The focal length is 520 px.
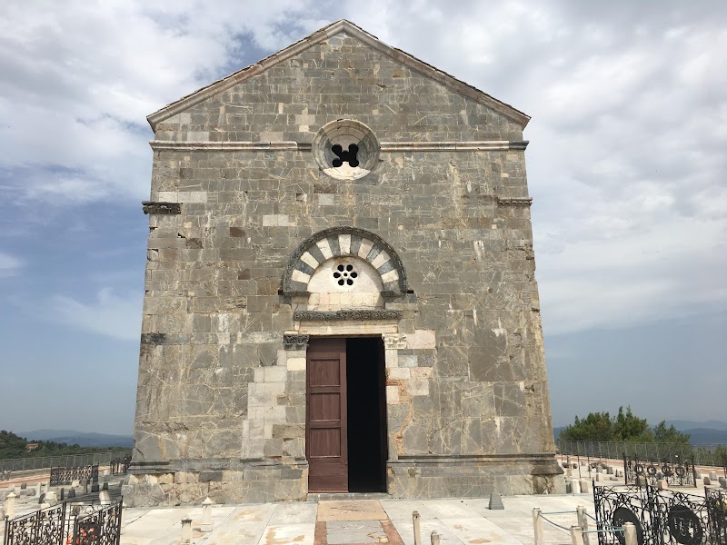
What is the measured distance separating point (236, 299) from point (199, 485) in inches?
151

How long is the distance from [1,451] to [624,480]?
37.1 metres

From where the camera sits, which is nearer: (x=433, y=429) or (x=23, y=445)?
(x=433, y=429)

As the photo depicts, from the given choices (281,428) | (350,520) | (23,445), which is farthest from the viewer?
(23,445)

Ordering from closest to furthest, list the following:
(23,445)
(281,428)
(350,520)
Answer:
(350,520) < (281,428) < (23,445)

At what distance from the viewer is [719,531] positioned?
5785 mm

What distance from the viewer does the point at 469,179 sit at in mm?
12289

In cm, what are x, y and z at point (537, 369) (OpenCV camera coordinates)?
(378, 210, 1131)

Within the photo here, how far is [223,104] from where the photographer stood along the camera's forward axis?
40.7 feet

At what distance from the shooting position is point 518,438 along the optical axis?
11.0 m

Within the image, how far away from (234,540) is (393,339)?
518cm

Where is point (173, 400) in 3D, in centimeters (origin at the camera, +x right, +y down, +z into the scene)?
(-395, 265, 1080)

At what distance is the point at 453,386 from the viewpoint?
11.1 metres

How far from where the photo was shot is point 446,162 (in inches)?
487

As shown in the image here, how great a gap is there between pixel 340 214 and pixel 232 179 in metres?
2.63

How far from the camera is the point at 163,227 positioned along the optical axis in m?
11.7

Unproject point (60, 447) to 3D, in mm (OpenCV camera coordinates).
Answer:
(-22533, 13006, 38750)

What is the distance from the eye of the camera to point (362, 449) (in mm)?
16062

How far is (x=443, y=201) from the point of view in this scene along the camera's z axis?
12.1 metres

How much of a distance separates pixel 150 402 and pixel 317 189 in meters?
5.84

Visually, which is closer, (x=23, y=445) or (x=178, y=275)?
(x=178, y=275)

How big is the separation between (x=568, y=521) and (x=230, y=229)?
8680 millimetres
